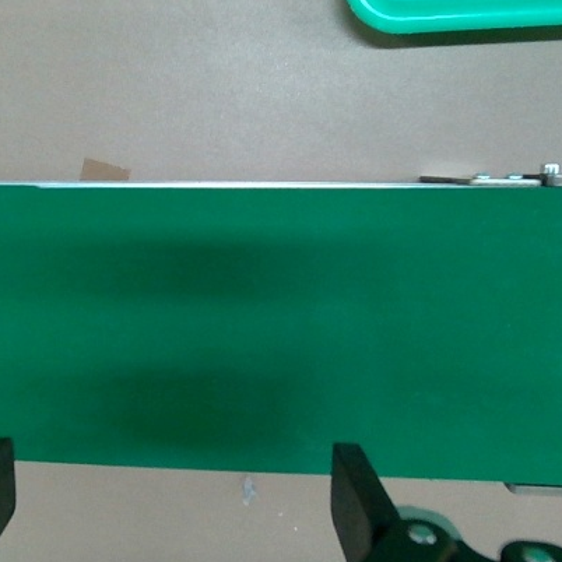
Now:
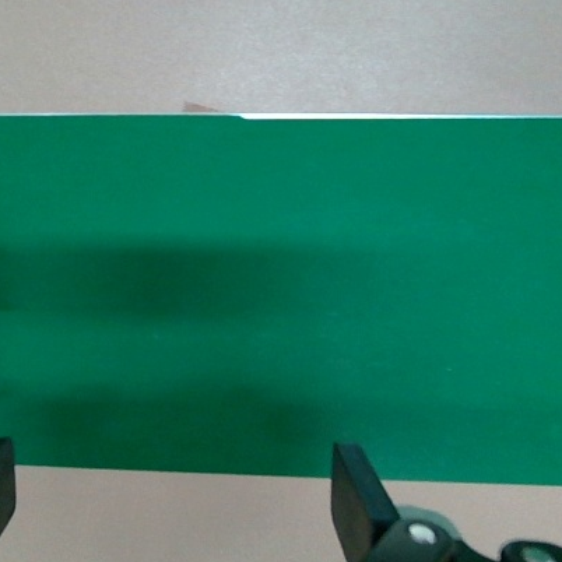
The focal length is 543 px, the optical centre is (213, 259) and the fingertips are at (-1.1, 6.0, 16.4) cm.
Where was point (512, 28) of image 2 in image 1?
[349, 97]
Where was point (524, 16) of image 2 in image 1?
[358, 87]
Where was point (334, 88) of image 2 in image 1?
[207, 146]
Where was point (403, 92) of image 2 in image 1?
[264, 150]
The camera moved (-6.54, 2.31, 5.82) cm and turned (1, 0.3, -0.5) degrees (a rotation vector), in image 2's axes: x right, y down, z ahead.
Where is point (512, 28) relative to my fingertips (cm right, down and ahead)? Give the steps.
In image 1: (349, 97)
Lens distortion: small
Without the rotation = (349, 97) rotated by (-1, -0.3, 0.5) degrees = (347, 109)
Disparity in x = 347 - 512 = -165 px
Pixels from centre = 347 - 213 = 134 px
Depth = (focal length · move right - pixels from centre · move ahead) / disparity = (543 · (-6.54) - 134 · 5.82) / (-165) = (-3551.22 - 779.88) / (-165) = -4331.1 / (-165) = 26.2 cm
Right of the camera ≈ 14.6 cm
Down from the camera ≈ -11.3 cm
From the fingertips = (right, down, depth) - fingertips = (14.6, -11.3, 26.2) - (-1.1, 6.0, 16.4) = (15.7, -17.3, 9.8) cm
Between the fingers? no
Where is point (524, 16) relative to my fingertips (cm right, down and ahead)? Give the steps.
In image 1: (358, 87)
Lens distortion: small
Without the rotation = (358, 87) rotated by (-1, -0.3, 0.5) degrees = (356, 99)
Disparity in x = 356 - 524 = -168 px
Pixels from centre = 356 - 213 = 143 px
Depth = (focal length · move right - pixels from centre · move ahead) / disparity = (543 · (-6.54) - 143 · 5.82) / (-168) = (-3551.22 - 832.26) / (-168) = -4383.48 / (-168) = 26.1 cm
Right of the camera ≈ 15.2 cm
Down from the camera ≈ -11.9 cm
From the fingertips = (right, down, depth) - fingertips = (15.2, -11.9, 26.1) - (-1.1, 6.0, 16.4) = (16.3, -17.9, 9.7) cm
Between the fingers? no
